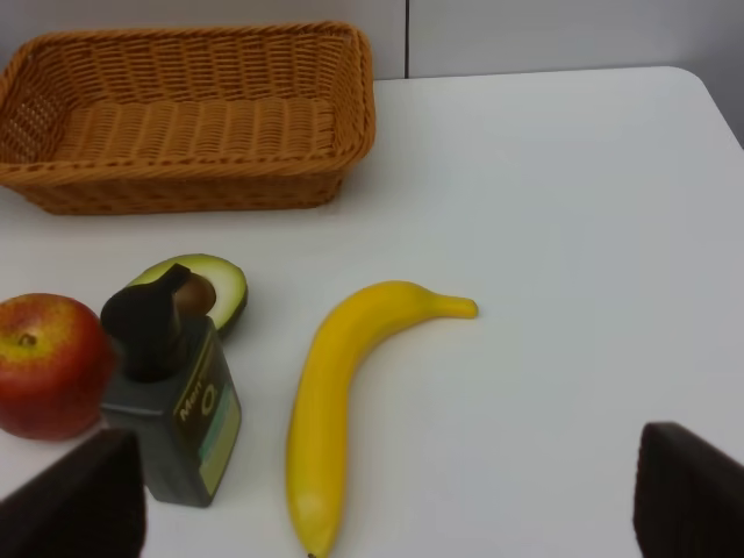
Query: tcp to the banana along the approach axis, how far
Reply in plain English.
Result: Close to 31.1 cm.
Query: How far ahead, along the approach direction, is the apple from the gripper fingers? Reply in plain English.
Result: 24.4 cm in the pointing direction.
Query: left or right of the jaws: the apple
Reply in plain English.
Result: From what I can see, left.
